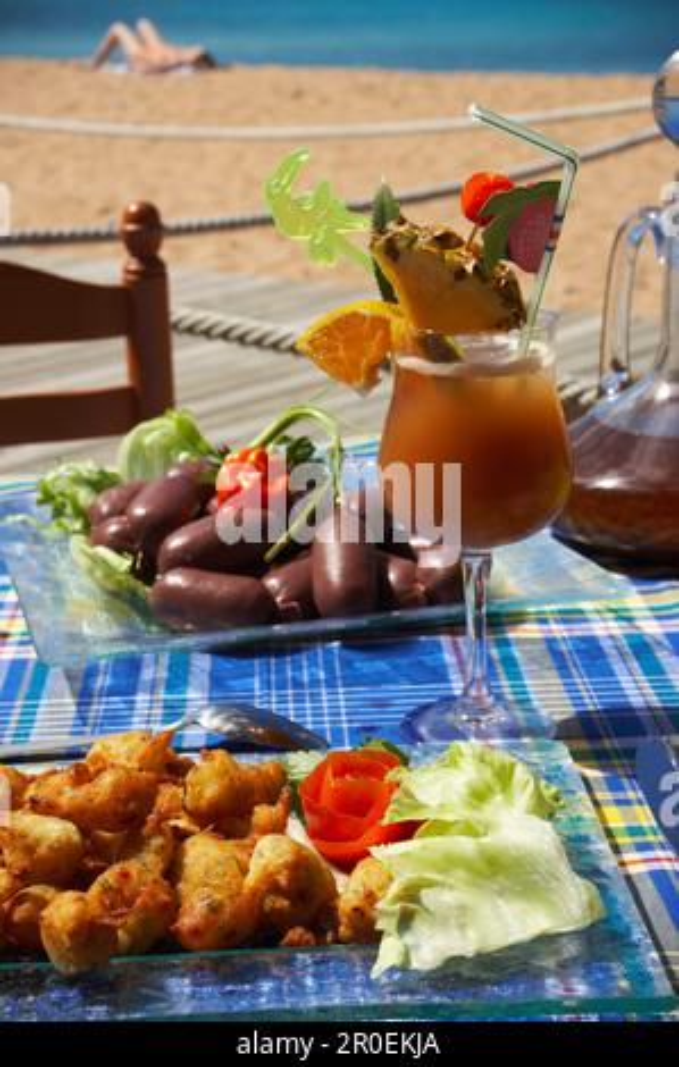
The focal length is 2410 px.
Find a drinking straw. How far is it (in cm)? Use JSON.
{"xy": [557, 209], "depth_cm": 126.8}
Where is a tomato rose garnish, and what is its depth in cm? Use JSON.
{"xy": [350, 804], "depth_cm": 118.5}
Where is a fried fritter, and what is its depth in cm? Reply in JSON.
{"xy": [94, 797], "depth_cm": 114.4}
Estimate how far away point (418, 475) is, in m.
1.369
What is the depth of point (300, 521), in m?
1.540
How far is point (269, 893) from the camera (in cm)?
109.0
